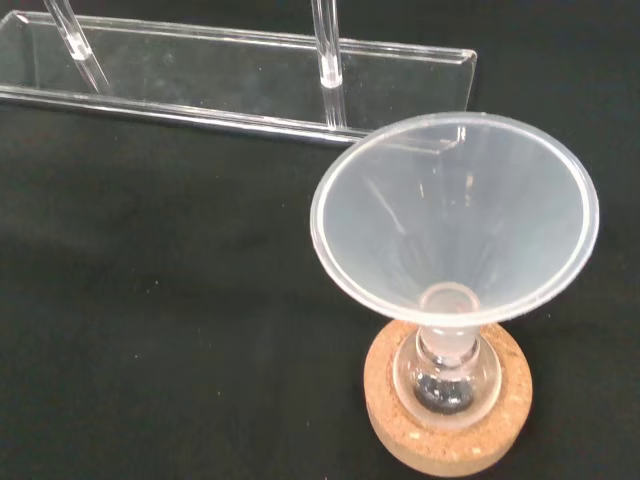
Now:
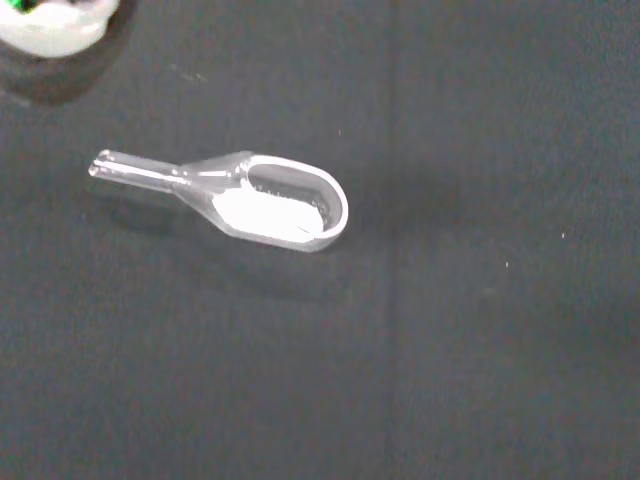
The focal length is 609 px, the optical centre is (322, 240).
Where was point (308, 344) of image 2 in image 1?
out of view
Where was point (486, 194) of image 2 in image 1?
out of view
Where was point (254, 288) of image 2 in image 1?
out of view
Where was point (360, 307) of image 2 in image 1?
out of view
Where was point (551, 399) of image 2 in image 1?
out of view
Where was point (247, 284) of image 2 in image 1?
out of view
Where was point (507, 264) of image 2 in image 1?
out of view
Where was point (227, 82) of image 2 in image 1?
out of view
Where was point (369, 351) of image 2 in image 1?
out of view
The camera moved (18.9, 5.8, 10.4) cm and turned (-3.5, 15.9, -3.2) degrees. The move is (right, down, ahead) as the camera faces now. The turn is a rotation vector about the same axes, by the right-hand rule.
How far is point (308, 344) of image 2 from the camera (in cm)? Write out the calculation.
Match in image 1: out of view, so can't triangulate
Depth by eye ≈ 24.0 cm
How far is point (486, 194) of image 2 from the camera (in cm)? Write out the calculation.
Match in image 1: out of view, so can't triangulate
Depth by eye ≈ 29.4 cm
